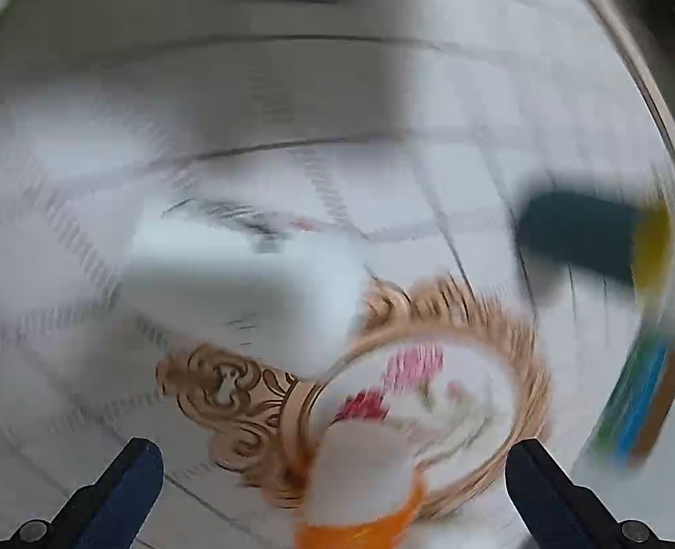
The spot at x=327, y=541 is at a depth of 8.5 inches.
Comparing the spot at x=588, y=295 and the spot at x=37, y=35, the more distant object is the spot at x=588, y=295.
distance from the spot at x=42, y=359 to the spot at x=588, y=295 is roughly 17.1 inches
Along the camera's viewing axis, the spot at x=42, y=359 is 6.6 inches out.
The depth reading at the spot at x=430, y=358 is 11.0 inches.
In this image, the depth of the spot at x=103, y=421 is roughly 7.6 inches.
